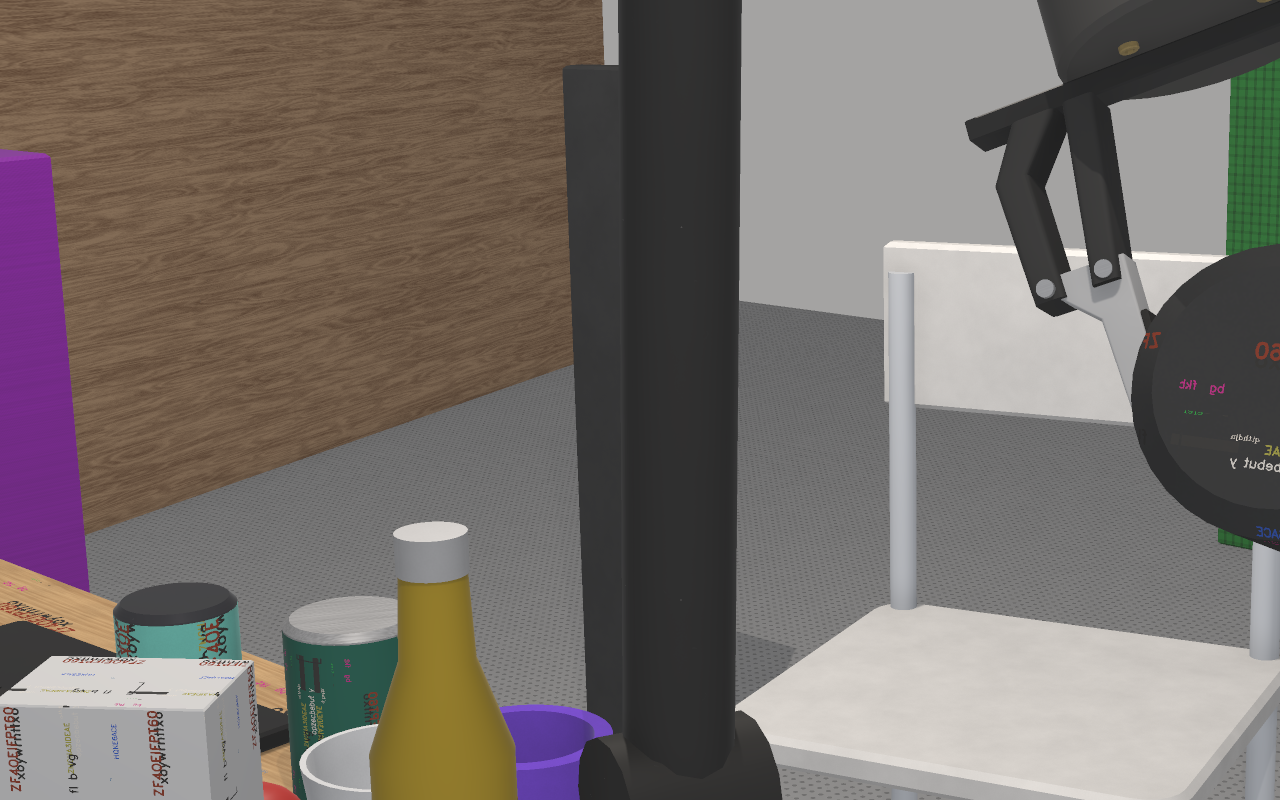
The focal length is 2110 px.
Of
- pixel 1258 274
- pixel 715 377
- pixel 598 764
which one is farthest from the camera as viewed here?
pixel 598 764

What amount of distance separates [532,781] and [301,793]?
0.459 ft

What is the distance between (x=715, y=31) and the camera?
0.773 metres

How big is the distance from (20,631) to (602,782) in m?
0.711

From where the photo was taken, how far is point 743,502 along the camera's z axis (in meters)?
4.451

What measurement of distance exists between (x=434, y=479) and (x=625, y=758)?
3.904 meters

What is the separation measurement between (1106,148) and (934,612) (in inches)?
68.46

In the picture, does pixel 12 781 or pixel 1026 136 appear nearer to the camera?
pixel 1026 136

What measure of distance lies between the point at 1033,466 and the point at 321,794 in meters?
3.848

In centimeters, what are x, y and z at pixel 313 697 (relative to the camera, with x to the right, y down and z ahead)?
(-17.3, 15.7, 111.6)

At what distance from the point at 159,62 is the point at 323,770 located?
3.648 m

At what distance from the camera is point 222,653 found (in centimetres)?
112.7

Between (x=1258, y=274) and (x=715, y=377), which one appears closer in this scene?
(x=1258, y=274)

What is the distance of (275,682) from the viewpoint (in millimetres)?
1365

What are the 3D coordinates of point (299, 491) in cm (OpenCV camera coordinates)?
(-75.1, 20.2, 465.9)

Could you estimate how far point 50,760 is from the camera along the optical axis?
0.868 m

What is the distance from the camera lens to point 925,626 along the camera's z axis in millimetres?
2183

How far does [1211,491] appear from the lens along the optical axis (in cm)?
44.0

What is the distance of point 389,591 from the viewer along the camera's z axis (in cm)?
391.2

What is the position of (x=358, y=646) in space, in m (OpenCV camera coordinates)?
(-0.148, 0.129, 1.107)

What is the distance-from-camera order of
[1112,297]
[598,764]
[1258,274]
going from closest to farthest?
[1258,274] < [1112,297] < [598,764]

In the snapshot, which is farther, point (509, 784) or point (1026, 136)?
point (509, 784)

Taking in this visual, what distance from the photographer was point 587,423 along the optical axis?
2761mm
